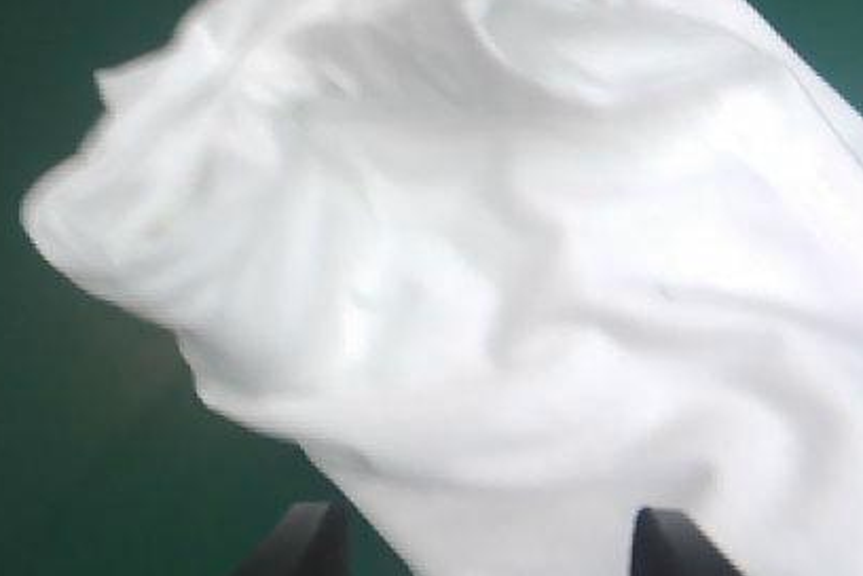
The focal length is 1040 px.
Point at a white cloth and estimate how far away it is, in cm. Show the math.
Position in the image: (485, 206)
Opposite edges: (378, 526), (820, 79)
Apparent size = sqrt((820 - 378)**2 + (526 - 79)**2) = 629 px
Actual size ~ 17.8 cm
Distance from the camera = focal length * actual size / apparent size = 1040 * 17.8 / 629 = 29.4 cm
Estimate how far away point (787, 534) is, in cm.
26.1
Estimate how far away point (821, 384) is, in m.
0.27
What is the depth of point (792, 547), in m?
0.26
